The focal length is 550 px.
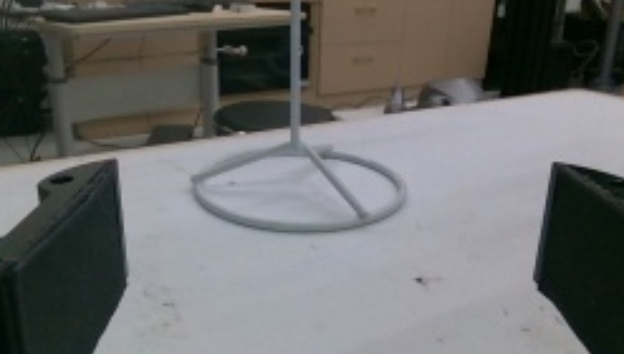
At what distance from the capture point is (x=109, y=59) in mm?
2516

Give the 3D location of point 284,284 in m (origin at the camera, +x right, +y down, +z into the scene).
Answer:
(-0.014, 0.050, 0.259)

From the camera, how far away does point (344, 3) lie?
9.431 ft

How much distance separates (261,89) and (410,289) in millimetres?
2622

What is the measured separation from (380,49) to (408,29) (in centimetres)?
20.9

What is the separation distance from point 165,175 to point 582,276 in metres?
0.33

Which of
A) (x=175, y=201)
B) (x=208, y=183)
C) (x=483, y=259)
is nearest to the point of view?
(x=483, y=259)

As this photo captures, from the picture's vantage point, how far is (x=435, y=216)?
1.103 feet

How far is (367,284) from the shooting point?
0.860 feet

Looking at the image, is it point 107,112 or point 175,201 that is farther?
point 107,112

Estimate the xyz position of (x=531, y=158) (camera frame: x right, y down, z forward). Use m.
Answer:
(0.173, -0.015, 0.445)

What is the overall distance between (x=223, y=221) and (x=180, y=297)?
0.08m

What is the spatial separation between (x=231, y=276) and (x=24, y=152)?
259.4 cm

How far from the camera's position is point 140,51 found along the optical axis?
2.54 metres

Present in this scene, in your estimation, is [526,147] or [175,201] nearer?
[175,201]

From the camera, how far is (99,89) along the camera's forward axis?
6.099ft

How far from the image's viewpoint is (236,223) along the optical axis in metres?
0.32

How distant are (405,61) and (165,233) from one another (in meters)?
3.02

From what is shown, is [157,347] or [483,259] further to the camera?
[483,259]

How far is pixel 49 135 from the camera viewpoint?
106.01 inches

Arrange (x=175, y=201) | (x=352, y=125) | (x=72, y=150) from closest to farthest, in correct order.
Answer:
(x=175, y=201) → (x=352, y=125) → (x=72, y=150)

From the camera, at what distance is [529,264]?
0.934ft

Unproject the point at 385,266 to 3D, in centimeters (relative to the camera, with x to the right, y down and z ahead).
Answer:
(3.6, 4.5, 27.8)
